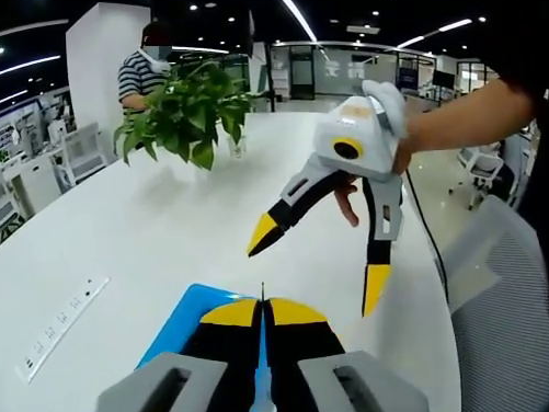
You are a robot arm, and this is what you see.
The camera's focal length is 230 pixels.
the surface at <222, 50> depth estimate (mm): 4432
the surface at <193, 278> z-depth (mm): 353
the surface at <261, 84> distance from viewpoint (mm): 1750
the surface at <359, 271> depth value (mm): 355
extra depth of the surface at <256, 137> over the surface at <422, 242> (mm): 669
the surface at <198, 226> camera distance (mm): 479
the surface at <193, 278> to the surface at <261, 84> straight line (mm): 1798
